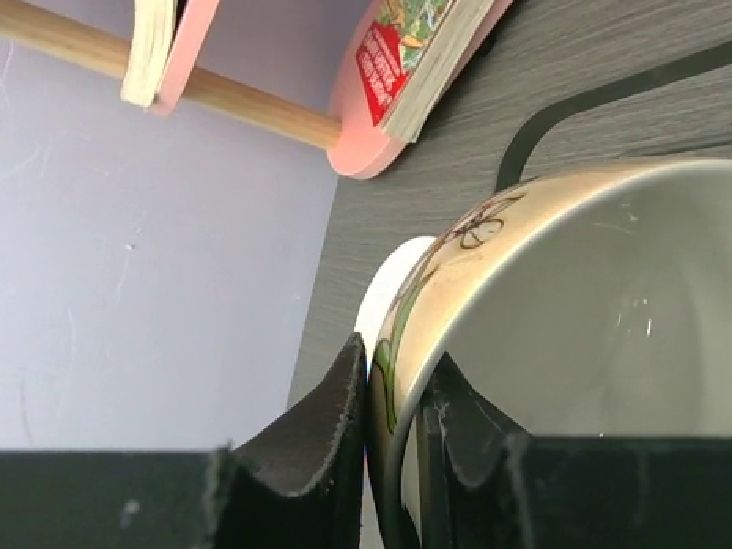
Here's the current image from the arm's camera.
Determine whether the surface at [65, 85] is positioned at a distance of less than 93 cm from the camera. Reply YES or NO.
YES
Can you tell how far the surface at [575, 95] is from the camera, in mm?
345 mm
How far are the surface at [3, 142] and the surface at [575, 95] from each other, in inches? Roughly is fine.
18 in
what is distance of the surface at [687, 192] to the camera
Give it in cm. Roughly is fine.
14 cm
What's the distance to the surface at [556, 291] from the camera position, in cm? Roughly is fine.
18 cm
